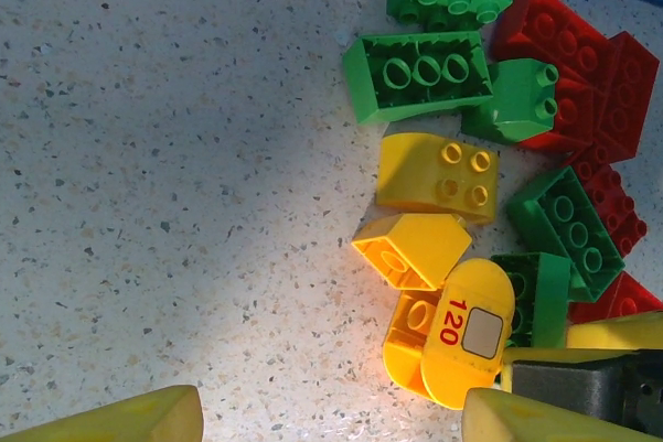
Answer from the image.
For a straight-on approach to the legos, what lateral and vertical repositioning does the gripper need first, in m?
right: 0.045 m, up: 0.013 m

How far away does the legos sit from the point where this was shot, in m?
0.186 m

